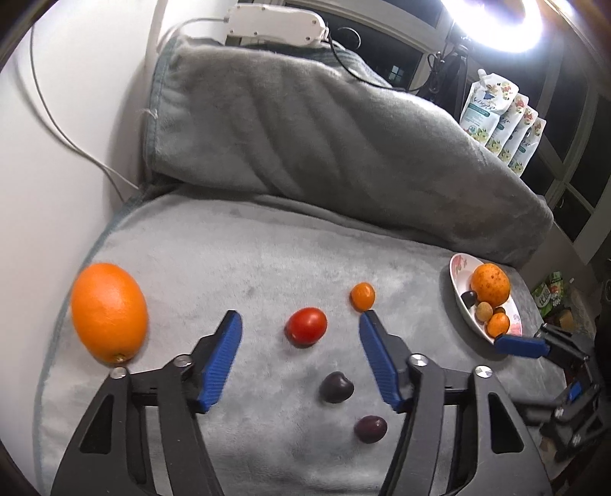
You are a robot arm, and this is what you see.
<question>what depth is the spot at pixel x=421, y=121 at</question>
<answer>22.0 cm</answer>
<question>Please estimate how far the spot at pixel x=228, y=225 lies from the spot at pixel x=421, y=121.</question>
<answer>26.1 cm</answer>
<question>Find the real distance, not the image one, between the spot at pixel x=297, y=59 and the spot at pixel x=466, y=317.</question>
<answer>36.5 cm</answer>
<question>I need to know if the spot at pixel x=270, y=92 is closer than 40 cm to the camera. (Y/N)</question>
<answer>Y</answer>
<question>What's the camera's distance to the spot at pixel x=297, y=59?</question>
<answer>19.3 cm</answer>
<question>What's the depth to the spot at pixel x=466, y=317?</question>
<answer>23.3 cm</answer>
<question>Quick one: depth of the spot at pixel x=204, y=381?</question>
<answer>6.4 cm</answer>
